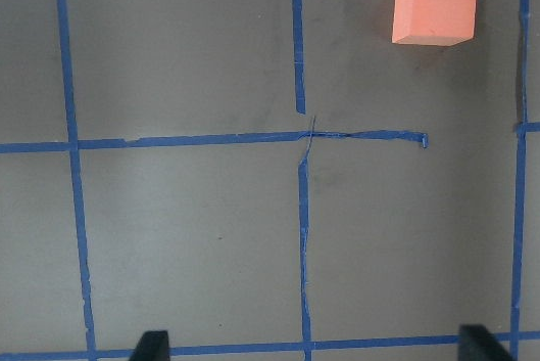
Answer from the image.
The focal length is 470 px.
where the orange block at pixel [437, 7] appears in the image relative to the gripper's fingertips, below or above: above
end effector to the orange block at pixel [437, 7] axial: 29 centimeters
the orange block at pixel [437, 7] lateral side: right
